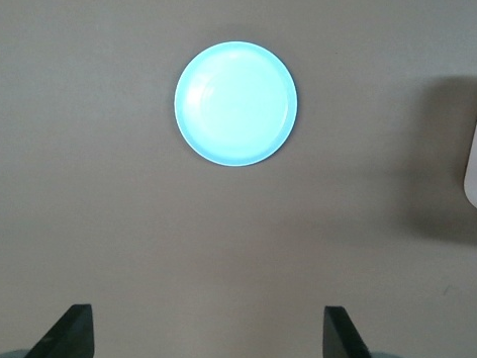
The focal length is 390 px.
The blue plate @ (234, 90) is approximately 185 mm in width.
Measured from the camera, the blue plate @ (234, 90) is 599 mm away.
